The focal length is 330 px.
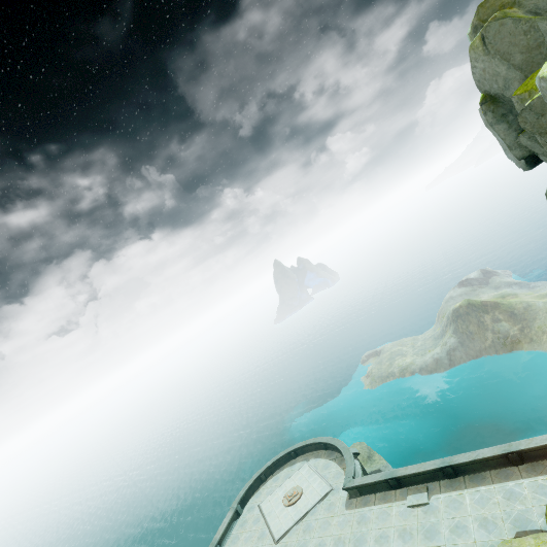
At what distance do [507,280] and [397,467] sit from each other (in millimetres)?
41831

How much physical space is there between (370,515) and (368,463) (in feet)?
60.3

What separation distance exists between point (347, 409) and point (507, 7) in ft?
201

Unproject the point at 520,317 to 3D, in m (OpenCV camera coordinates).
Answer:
(35.04, 6.23, 49.27)

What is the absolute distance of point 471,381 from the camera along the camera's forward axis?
50.3 m

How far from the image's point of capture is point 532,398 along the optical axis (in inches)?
1647

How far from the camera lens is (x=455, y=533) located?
18262 millimetres

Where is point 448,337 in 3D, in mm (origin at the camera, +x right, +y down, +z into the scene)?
(28354, 10332, 55807)

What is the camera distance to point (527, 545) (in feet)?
50.8

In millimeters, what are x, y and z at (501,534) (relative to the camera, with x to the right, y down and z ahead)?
(10962, 12600, 17026)

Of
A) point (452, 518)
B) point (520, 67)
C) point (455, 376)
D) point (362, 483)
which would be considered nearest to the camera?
point (520, 67)

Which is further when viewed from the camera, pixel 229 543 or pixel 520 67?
pixel 229 543

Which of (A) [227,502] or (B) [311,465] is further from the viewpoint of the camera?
(A) [227,502]

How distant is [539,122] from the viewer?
8.94 metres

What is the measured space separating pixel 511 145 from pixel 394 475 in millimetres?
20987

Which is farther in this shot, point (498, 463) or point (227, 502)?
point (227, 502)

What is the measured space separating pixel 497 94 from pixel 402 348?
5973 centimetres

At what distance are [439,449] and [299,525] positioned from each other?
94.4 ft

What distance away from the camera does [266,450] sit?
7444cm

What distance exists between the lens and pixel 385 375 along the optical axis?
61725 millimetres

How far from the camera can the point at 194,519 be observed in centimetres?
7033

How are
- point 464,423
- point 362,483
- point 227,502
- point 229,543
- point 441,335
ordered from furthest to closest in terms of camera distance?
1. point 227,502
2. point 441,335
3. point 464,423
4. point 229,543
5. point 362,483

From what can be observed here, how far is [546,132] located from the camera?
9.08 metres
